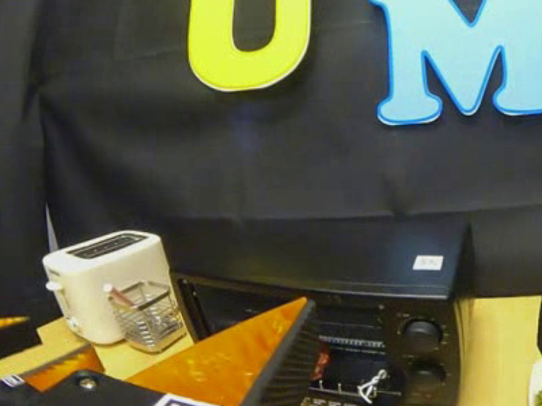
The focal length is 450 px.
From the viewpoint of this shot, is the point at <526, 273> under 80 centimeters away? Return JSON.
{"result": true}
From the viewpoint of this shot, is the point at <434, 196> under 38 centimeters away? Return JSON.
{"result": false}
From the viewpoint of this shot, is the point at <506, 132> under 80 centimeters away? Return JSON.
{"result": true}
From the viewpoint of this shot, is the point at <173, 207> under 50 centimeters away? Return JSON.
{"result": false}
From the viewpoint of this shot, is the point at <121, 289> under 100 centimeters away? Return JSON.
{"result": true}
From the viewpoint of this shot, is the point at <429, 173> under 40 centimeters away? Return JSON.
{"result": false}
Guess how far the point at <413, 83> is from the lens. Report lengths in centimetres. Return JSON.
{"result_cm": 64.2}
